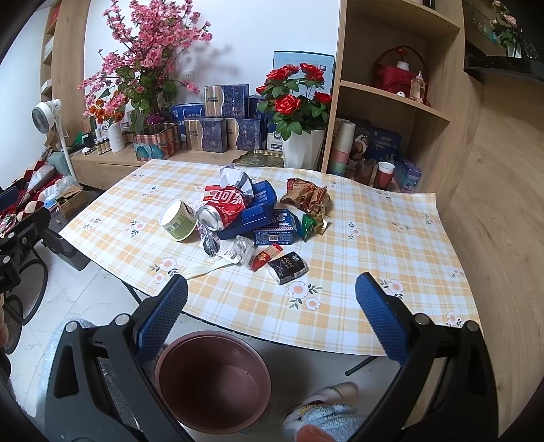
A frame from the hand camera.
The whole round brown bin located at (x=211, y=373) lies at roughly 51 centimetres from the camera.
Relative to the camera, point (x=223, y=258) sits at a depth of 41 centimetres.
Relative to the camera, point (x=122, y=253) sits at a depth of 39 centimetres.
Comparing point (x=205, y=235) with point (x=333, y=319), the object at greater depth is point (x=205, y=235).
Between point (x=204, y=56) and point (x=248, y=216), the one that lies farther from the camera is point (x=204, y=56).
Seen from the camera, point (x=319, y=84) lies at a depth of 59 centimetres.
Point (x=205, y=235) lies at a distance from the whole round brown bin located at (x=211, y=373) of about 48 centimetres.
